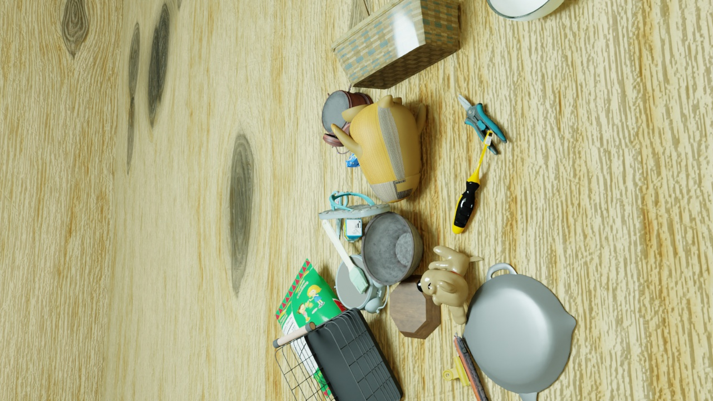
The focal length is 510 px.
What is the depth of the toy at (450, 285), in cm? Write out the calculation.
Edge pixels: (477, 256), (456, 324)
True size across the line of sight: about 12.6 cm
Size in pixels = sqrt((477 - 456)^2 + (324 - 256)^2) = 71 px
Distance from the camera = focal length * true size / size in pixels = 510 * 12.6 / 71 = 90.5 cm
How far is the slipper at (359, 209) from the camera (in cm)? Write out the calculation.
Edge pixels: (318, 213), (389, 210)
True size across the line of sight: about 15.0 cm
Size in pixels = sqrt((389 - 318)^2 + (213 - 210)^2) = 71 px
Distance from the camera = focal length * true size / size in pixels = 510 * 15.0 / 71 = 107.7 cm
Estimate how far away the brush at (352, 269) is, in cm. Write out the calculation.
Edge pixels: (328, 220), (365, 292)
True size across the line of sight: about 17.9 cm
Size in pixels = sqrt((365 - 328)^2 + (292 - 220)^2) = 81 px
Distance from the camera = focal length * true size / size in pixels = 510 * 17.9 / 81 = 112.7 cm
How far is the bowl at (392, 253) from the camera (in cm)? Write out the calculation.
Edge pixels: (390, 211), (390, 285)
True size across the line of sight: about 14.8 cm
Size in pixels = 285 - 211 = 74 px
Distance from the camera = focal length * true size / size in pixels = 510 * 14.8 / 74 = 102.0 cm
